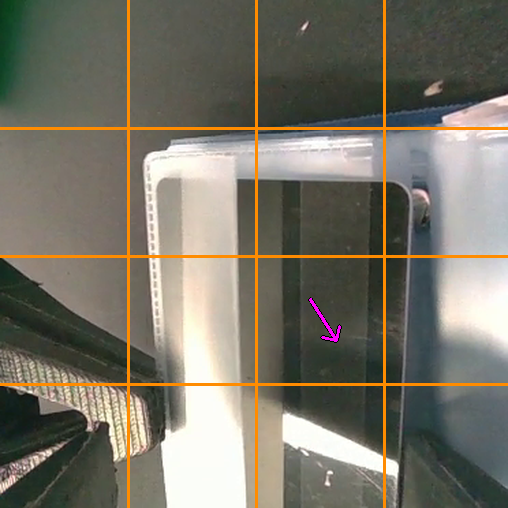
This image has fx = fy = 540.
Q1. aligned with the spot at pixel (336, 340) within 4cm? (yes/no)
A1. Yes.

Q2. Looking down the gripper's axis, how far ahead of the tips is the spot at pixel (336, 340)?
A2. 0.8cm.

